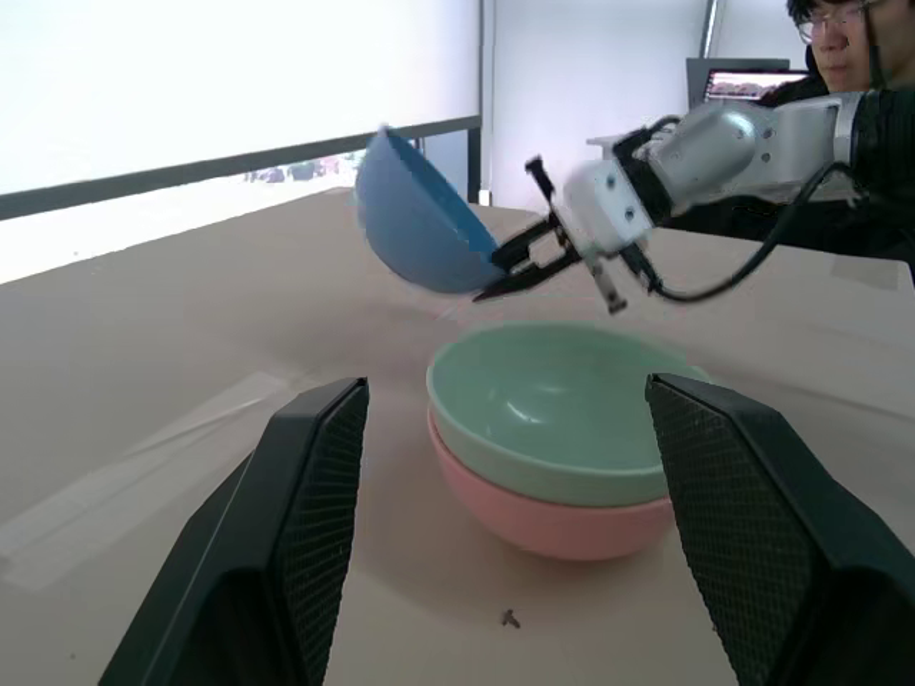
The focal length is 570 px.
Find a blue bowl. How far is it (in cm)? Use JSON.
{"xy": [423, 232], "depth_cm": 35.2}
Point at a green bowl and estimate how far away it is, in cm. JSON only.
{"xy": [538, 400], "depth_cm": 33.4}
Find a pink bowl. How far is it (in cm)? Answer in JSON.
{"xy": [551, 529], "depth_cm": 22.8}
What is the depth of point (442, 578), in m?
0.249
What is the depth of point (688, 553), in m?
0.088
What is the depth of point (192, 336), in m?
0.479
